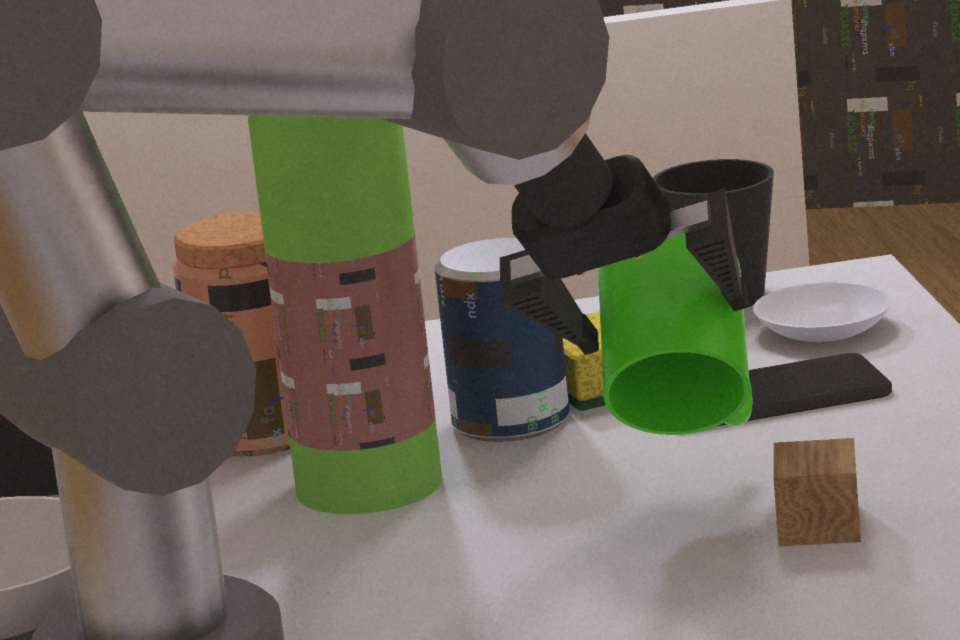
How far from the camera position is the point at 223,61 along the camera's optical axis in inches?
56.89

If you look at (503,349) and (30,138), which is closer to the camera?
(30,138)

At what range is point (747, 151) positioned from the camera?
240.8 cm

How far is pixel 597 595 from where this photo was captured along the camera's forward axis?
162.6cm

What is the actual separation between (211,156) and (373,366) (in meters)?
0.638

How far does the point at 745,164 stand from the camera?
207.4 cm

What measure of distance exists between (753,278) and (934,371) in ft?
0.615

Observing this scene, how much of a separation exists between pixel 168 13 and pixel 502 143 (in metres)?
0.177

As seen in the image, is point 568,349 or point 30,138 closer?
point 30,138

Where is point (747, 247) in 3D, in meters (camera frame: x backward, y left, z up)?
(-2.030, -0.179, 0.049)

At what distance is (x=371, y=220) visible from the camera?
1718 mm

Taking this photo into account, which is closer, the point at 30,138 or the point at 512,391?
the point at 30,138

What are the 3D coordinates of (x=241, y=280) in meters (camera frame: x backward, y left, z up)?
(-1.834, 0.145, 0.024)

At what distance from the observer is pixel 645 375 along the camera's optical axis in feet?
5.725

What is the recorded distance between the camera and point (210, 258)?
1.835 m

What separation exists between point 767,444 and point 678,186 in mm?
319

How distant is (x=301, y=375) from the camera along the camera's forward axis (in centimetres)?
175.3
